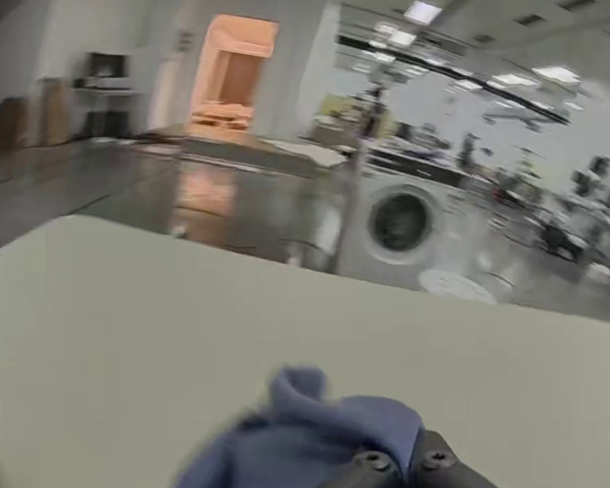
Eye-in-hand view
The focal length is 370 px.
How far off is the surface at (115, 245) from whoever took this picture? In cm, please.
~87.2 cm
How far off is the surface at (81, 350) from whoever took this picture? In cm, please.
~51.9 cm
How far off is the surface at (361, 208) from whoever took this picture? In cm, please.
~205.1 cm
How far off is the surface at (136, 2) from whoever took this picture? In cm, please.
~515.7 cm
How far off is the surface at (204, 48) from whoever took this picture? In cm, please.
~627.8 cm
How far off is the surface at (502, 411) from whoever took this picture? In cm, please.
~53.8 cm
